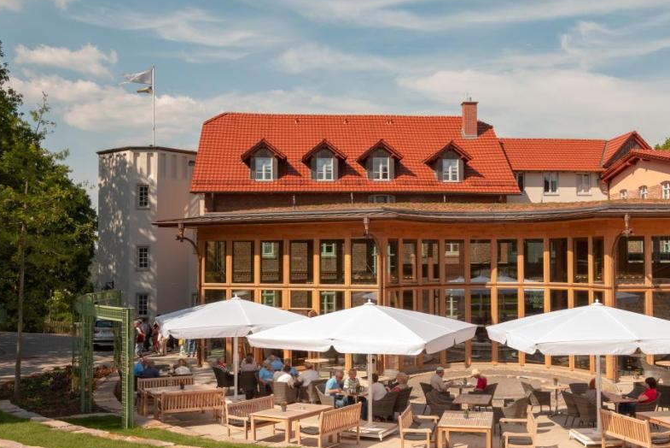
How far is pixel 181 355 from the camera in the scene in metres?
25.0

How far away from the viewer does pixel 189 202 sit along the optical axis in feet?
121

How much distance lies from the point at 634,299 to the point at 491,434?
33.5ft

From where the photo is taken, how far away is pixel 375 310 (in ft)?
41.0

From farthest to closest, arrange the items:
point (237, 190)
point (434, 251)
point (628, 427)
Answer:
point (237, 190) > point (434, 251) > point (628, 427)

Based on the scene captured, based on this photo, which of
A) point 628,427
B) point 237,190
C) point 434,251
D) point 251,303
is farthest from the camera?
point 237,190

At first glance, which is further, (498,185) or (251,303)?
(498,185)

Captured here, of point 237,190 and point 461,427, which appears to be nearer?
point 461,427

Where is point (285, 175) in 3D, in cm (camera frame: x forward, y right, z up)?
(3184, -232, 233)

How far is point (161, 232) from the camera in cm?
3488

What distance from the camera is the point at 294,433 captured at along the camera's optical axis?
41.4 feet

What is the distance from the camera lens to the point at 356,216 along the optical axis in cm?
1954

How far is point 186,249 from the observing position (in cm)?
3572

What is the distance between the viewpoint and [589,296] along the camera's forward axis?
18762 mm

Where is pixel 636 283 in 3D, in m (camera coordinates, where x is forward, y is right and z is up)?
(18.12, 8.94, -1.75)

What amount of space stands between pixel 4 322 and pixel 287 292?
1246 inches

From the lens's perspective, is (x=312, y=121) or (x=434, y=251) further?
(x=312, y=121)

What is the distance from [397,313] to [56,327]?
126ft

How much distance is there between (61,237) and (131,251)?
18242 millimetres

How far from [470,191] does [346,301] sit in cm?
1371

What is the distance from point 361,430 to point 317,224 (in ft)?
30.2

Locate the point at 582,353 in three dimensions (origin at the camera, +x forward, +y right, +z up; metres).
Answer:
(10.25, 4.13, -2.16)

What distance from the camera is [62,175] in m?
16.8
